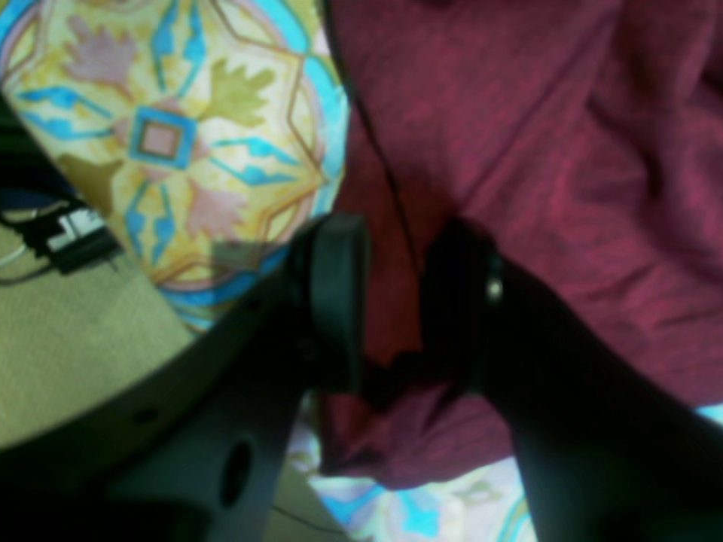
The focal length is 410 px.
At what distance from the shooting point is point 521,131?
0.102 metres

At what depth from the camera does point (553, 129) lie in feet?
0.341

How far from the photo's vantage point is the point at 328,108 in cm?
10.4

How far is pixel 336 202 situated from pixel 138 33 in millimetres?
56

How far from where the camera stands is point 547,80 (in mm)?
99

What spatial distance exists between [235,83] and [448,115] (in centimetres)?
5.0

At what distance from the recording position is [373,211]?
104 millimetres

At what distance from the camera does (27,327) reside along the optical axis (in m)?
0.840

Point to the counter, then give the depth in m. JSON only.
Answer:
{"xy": [166, 135], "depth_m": 0.100}

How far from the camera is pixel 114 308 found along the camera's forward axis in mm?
838

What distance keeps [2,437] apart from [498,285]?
115.7 centimetres

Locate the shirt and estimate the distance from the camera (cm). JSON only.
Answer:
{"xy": [633, 189], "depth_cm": 11.0}

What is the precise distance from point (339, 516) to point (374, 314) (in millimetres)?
75

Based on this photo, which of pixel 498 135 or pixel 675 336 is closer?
pixel 498 135

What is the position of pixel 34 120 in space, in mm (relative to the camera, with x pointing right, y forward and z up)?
(-74, 100, 34)

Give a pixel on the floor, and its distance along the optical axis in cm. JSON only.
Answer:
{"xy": [68, 332], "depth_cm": 84.7}

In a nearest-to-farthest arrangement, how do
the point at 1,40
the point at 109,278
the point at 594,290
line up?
the point at 1,40 → the point at 594,290 → the point at 109,278

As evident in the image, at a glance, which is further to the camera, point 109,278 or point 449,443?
point 109,278

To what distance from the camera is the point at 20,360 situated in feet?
2.813

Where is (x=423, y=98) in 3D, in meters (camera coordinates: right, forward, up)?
(0.015, 0.096, 0.040)
